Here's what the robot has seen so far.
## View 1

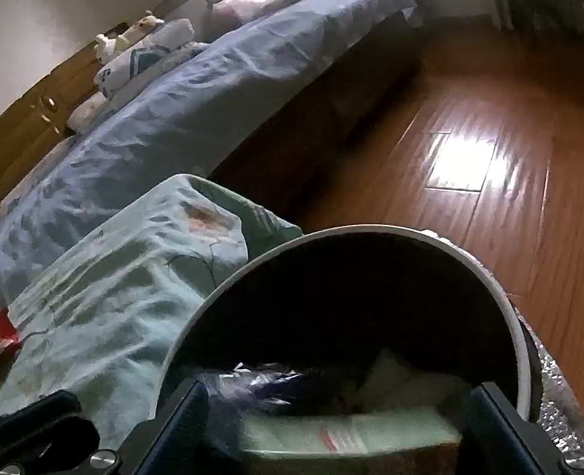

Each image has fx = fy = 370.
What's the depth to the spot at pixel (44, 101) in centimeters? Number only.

195.1

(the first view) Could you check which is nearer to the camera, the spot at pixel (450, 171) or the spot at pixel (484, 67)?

spot at pixel (450, 171)

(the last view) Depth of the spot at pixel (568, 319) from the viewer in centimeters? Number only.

49.5

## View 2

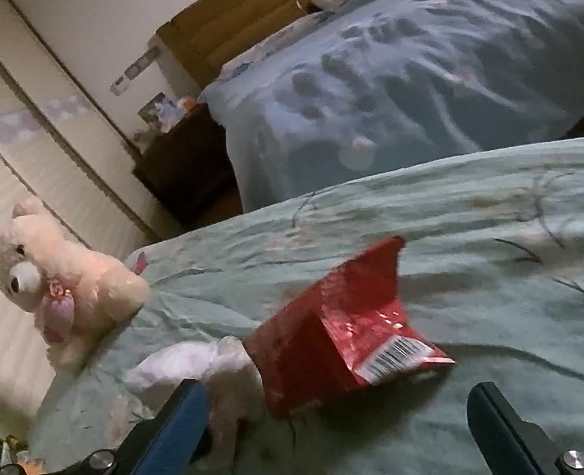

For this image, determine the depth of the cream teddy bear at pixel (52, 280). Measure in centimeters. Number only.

34.3

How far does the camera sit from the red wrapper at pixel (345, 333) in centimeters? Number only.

12.9

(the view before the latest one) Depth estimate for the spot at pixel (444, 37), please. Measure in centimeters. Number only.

163.8

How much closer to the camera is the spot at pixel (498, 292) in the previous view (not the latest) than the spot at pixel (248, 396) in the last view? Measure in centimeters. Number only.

2.2

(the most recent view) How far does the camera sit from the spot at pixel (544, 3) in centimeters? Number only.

32.6

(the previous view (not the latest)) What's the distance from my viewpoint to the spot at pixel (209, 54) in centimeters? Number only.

85.8

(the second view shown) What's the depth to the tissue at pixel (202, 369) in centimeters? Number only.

15.8

